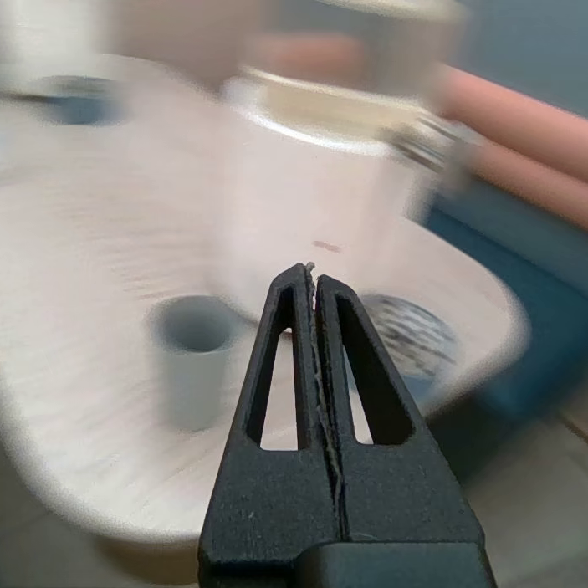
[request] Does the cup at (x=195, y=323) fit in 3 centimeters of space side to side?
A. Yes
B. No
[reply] B
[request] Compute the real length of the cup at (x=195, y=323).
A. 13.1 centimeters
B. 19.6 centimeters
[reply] A
